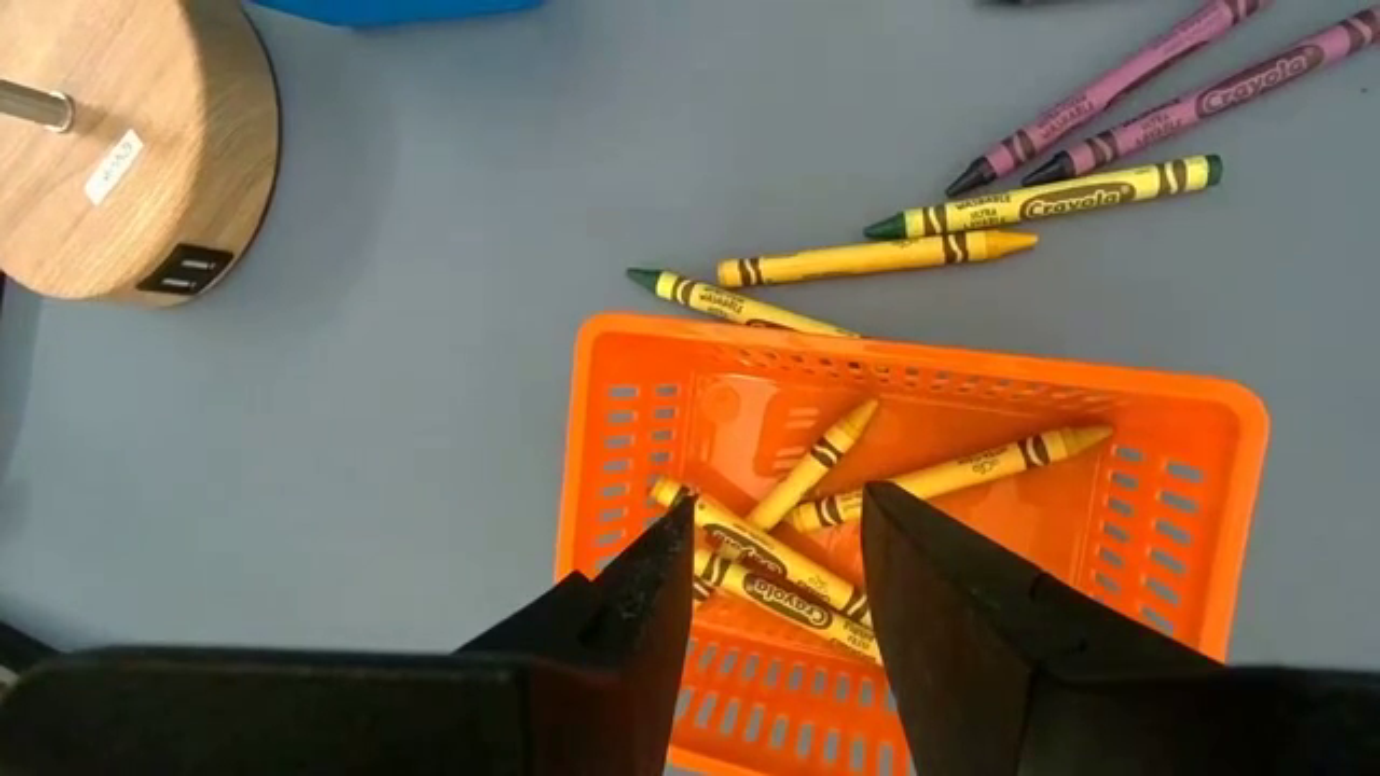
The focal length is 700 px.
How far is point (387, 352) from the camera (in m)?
0.267
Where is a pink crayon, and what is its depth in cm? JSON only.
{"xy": [1344, 44], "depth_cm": 17.2}
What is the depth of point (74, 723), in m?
0.037
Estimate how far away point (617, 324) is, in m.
0.178
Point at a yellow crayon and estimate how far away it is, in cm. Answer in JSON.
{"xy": [971, 246], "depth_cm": 19.8}
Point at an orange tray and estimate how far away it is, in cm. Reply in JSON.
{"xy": [706, 399], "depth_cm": 23.0}
